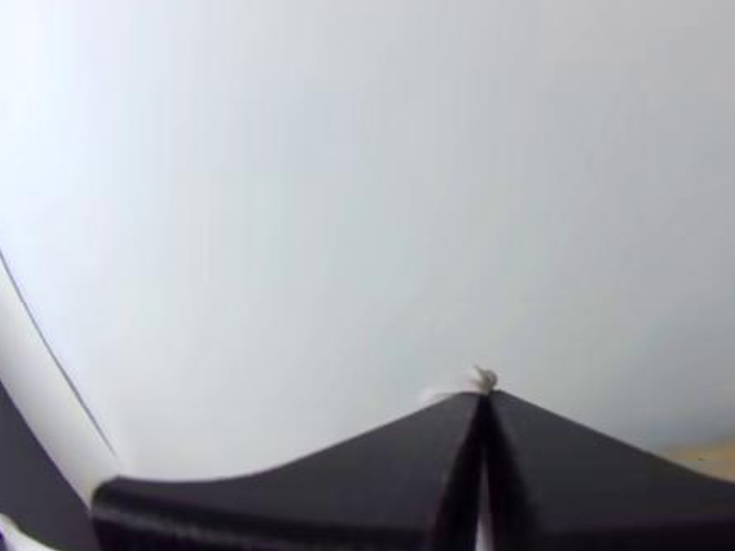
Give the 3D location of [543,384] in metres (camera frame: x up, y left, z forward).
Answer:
(-0.122, -0.191, 0.596)

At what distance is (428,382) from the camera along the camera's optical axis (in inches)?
26.34

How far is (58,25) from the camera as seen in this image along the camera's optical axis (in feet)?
2.359

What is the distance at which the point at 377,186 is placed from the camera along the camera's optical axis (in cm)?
58.2

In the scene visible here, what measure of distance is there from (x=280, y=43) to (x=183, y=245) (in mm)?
329

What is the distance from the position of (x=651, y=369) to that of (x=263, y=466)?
653mm

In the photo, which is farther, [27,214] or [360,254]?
[27,214]

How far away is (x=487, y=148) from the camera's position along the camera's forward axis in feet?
1.674

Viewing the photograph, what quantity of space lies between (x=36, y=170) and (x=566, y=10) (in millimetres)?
913

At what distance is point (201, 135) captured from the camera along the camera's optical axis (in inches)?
26.17

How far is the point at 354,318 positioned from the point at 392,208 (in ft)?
0.512

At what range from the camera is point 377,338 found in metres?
0.673

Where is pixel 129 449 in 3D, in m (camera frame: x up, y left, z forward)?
(-0.391, 0.560, 1.172)

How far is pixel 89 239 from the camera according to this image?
88.4 centimetres

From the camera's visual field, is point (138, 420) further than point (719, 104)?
Yes

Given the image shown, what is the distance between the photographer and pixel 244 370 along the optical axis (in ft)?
2.691

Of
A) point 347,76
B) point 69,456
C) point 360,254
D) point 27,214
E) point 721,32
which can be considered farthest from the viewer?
point 69,456

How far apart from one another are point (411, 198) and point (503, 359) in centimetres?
20.3

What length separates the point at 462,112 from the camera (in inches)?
19.89

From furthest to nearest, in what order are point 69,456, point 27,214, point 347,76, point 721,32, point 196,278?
point 69,456 → point 27,214 → point 196,278 → point 347,76 → point 721,32

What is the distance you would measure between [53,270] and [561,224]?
0.954m

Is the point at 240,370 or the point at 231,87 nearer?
the point at 231,87

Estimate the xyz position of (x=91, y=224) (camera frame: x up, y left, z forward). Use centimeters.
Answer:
(7.9, 46.6, 86.2)
